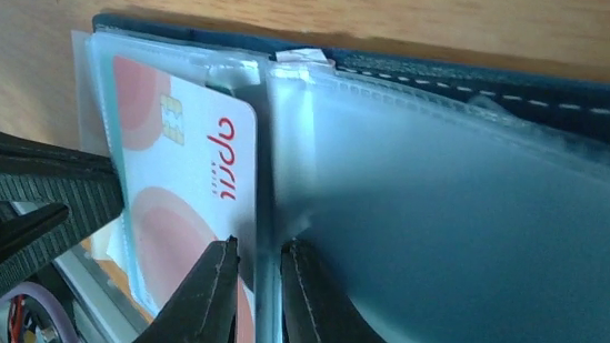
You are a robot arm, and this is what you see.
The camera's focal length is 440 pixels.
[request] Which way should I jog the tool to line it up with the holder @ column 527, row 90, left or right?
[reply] Right.
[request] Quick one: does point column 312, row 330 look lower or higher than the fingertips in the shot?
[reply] Lower.
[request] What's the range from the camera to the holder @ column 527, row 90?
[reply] 5.6 cm.
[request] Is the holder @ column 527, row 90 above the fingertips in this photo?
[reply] Yes.
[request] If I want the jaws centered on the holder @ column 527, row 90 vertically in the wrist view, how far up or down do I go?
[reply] 5.0 cm up.
